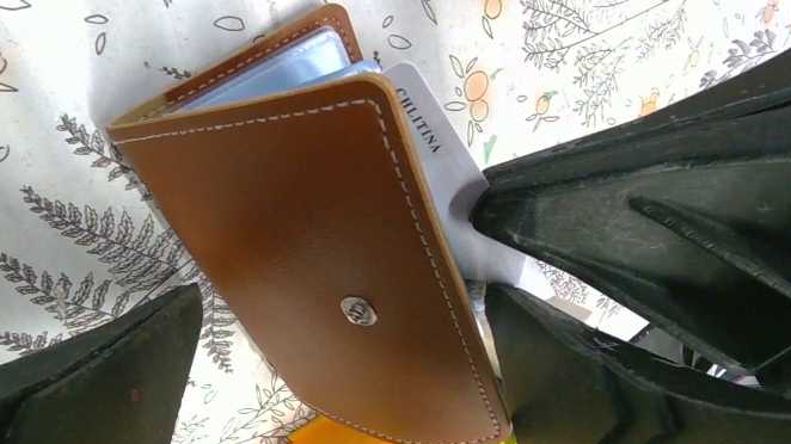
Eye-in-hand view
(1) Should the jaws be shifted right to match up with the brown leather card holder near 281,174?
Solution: no
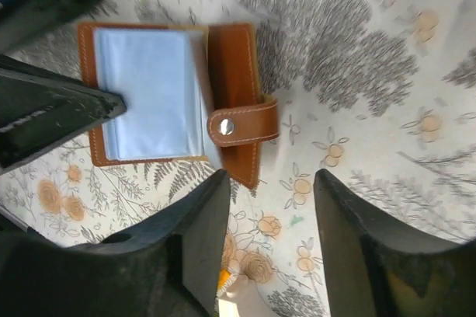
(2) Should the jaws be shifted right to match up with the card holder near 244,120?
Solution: no
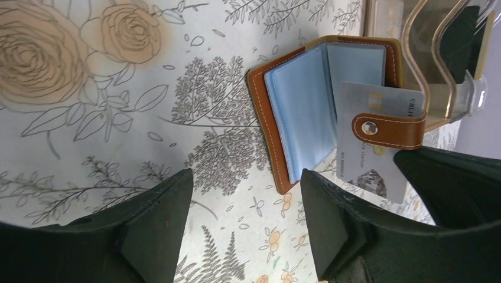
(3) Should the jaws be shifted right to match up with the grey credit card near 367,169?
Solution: yes
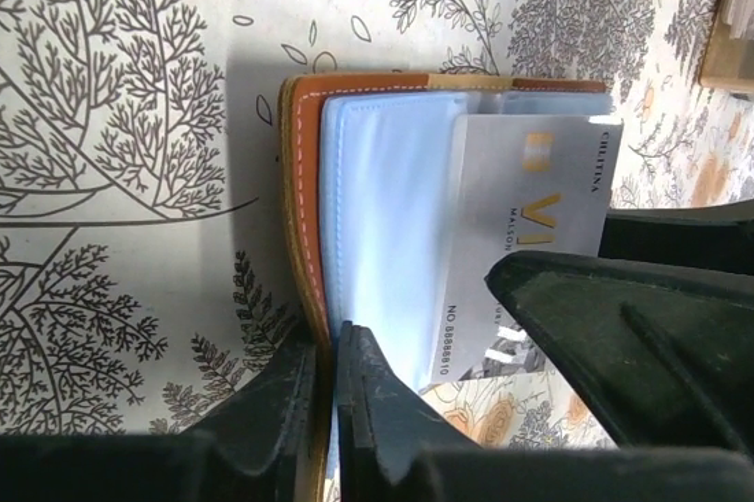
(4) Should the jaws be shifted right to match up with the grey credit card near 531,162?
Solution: yes
